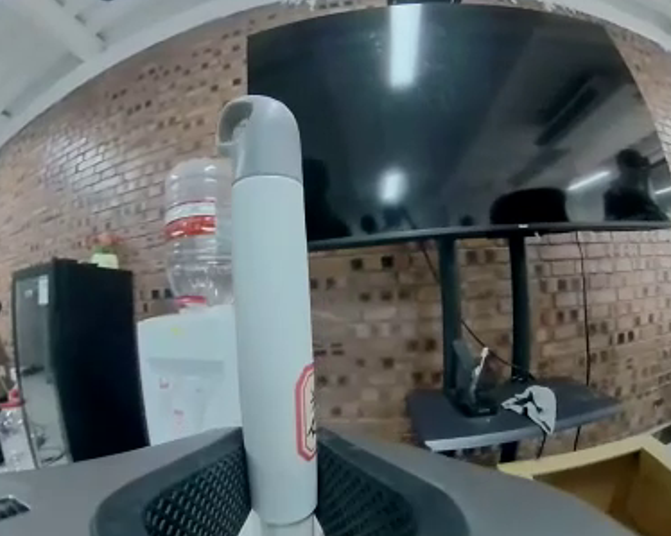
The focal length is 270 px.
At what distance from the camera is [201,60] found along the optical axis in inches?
45.95

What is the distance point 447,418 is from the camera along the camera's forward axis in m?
0.554

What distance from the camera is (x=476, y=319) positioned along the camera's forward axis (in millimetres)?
971

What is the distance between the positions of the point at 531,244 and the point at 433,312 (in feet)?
1.587

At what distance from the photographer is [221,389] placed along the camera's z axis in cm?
58.3

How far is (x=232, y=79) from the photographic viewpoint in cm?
113.7

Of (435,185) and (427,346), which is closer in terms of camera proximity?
(435,185)

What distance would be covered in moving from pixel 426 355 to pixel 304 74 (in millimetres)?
998

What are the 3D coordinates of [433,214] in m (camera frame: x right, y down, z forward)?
(0.220, -0.121, 0.602)

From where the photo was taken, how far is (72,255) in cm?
111.6

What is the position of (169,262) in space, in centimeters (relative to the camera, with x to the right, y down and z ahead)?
(-47.8, -2.1, 69.2)

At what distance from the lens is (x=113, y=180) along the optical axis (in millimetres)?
1134

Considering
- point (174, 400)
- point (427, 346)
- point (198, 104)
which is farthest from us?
point (198, 104)

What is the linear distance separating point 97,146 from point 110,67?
0.689 m

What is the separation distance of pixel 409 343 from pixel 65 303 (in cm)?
129.0

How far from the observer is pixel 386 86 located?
2.094ft

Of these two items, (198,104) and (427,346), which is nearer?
(427,346)
